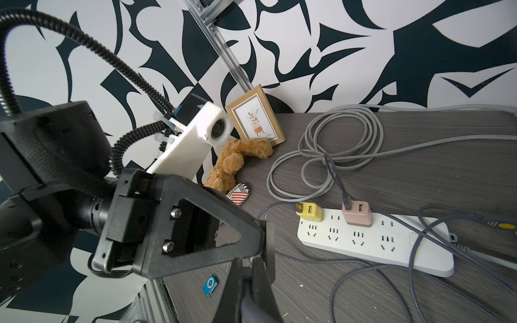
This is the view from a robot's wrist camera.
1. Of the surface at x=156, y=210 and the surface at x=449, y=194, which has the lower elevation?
the surface at x=449, y=194
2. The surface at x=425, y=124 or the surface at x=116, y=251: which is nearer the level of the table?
the surface at x=425, y=124
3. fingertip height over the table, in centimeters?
31.7 cm
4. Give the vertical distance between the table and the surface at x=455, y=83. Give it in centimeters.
3.9 cm
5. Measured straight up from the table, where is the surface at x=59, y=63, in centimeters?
52.5 cm
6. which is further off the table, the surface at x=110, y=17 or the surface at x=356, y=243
the surface at x=110, y=17
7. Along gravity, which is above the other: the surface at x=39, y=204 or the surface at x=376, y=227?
the surface at x=39, y=204
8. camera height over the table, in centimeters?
40.3 cm
